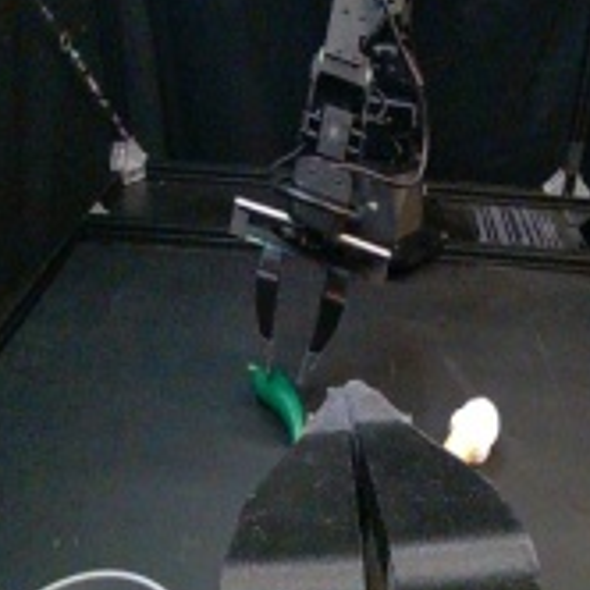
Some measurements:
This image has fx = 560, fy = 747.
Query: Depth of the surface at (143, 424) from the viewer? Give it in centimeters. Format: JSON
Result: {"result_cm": 59.8}
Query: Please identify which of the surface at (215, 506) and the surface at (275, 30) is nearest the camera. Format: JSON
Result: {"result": "surface at (215, 506)"}
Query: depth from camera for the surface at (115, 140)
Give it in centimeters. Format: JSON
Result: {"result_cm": 104.7}
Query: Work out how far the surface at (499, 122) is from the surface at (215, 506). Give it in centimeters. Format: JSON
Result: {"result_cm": 75.6}
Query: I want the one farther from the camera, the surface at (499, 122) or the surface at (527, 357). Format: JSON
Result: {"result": "surface at (499, 122)"}
